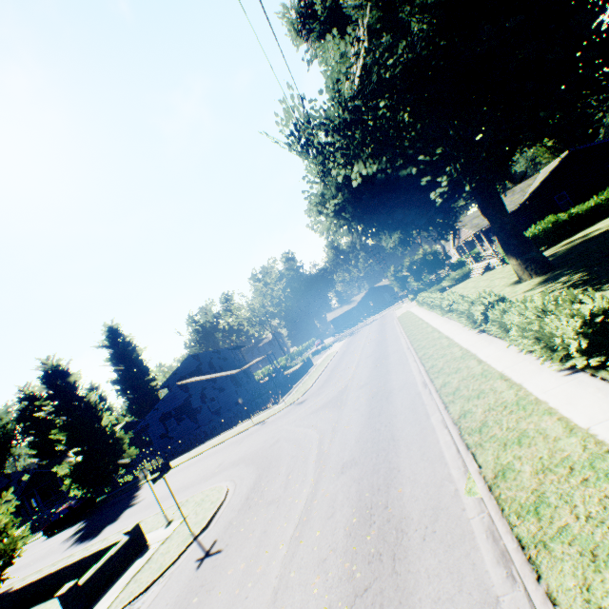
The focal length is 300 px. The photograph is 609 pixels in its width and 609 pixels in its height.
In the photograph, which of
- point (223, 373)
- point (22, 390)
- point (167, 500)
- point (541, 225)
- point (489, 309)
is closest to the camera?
point (489, 309)

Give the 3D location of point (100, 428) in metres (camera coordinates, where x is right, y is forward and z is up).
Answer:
(-21.45, 32.00, -13.05)

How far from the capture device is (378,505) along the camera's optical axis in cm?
665

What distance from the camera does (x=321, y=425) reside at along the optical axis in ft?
46.6

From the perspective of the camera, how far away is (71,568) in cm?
1252

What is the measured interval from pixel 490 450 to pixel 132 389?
64.4 meters

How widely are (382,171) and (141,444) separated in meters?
55.4

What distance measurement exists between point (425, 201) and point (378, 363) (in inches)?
408

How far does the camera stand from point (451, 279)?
39.4 m

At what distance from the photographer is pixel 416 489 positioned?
648cm

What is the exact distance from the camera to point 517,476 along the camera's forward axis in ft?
17.1

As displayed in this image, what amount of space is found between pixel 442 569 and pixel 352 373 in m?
17.4

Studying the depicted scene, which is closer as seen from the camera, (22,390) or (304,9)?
(304,9)

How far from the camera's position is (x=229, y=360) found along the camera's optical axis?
45281 millimetres

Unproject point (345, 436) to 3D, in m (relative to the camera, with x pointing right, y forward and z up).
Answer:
(1.55, 11.38, -4.92)

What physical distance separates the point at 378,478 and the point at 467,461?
235 centimetres

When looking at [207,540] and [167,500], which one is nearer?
[207,540]

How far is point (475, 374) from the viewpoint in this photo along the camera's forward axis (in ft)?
33.0

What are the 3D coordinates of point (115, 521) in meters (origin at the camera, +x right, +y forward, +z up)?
(-11.53, 18.59, -13.28)

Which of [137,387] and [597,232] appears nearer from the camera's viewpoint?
[597,232]

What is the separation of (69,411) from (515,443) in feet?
131

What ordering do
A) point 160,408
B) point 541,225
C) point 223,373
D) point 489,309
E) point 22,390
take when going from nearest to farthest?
point 489,309 < point 541,225 < point 160,408 < point 223,373 < point 22,390

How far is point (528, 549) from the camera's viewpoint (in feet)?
13.1
